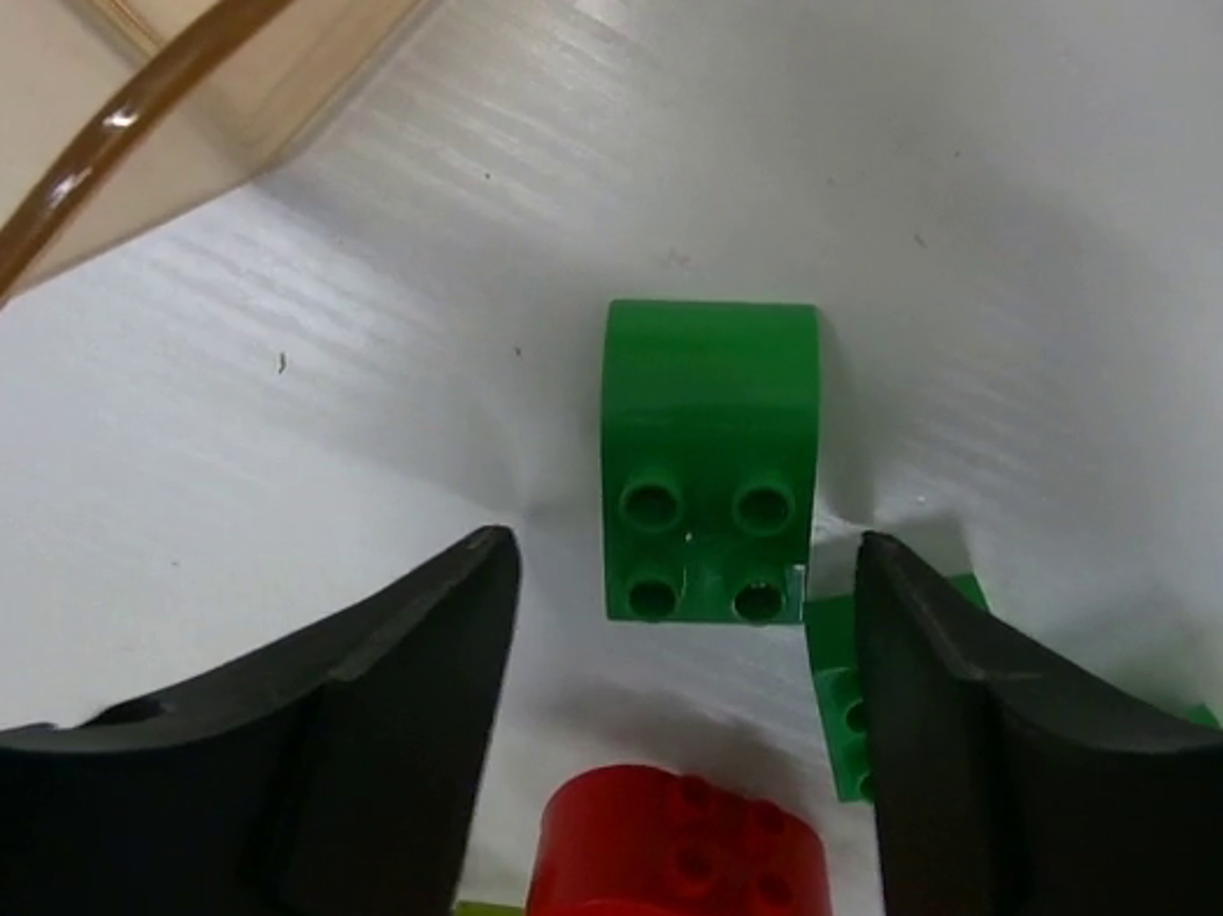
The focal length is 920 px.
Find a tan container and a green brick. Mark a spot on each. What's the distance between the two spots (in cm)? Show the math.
Tan container: pixel (219, 12), depth ≈ 12.2 cm
Green brick: pixel (710, 410), depth ≈ 13.0 cm
Gap across the image ≈ 8.5 cm
Depth gap = 13.0 − 12.2 = 0.8 cm
Straight-line distance = √(gap across the image² + depth gap²) = √(8.5² + 0.8²) = 8.5 cm
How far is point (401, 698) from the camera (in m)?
0.099
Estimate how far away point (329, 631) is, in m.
0.100
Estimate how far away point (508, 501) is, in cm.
15.7
